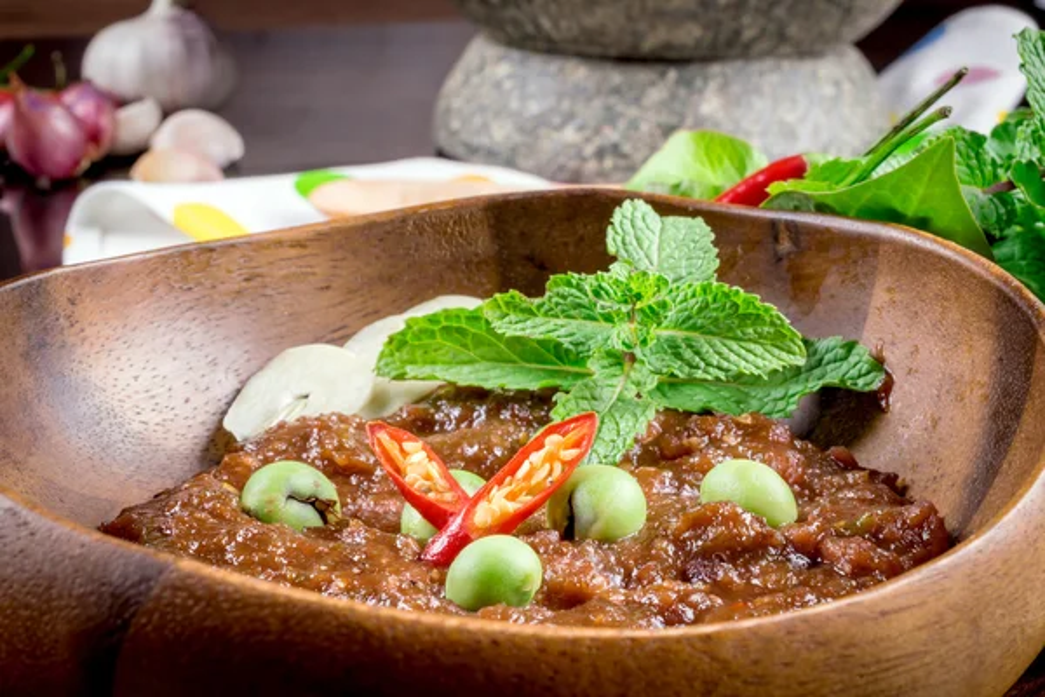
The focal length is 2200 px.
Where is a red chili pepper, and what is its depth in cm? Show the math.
Position in the image: (518, 487)
Opposite edges: (431, 561), (598, 417)
Span in pixels = √((598 − 431)² + (561 − 417)²) = 221 px
True span ≈ 2.8 cm
Distance from the camera = focal length × true span ÷ span in pixels = 2200 × 2.8 ÷ 221 = 27.9 cm
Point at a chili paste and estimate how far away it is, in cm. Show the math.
Position in the image: (575, 575)
Opposite edges: (122, 513), (944, 534)
Span in pixels = √((944 − 122)² + (534 − 513)²) = 822 px
True span ≈ 10.3 cm
Distance from the camera = focal length × true span ÷ span in pixels = 2200 × 10.3 ÷ 822 = 27.6 cm
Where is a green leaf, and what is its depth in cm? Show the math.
Position in the image: (779, 384)
Opposite edges: (659, 403), (878, 363)
Span in pixels = √((878 − 659)² + (403 − 363)²) = 223 px
True span ≈ 3.2 cm
Distance from the camera = focal length × true span ÷ span in pixels = 2200 × 3.2 ÷ 223 = 31.6 cm
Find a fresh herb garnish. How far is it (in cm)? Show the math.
Position in the image: (633, 340)
Opposite edges: (392, 337), (880, 365)
Span in pixels = √((880 − 392)² + (365 − 337)²) = 489 px
True span ≈ 7.0 cm
Distance from the camera = focal length × true span ÷ span in pixels = 2200 × 7.0 ÷ 489 = 31.5 cm
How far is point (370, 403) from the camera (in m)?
0.323
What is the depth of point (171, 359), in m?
0.320
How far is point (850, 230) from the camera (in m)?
0.324
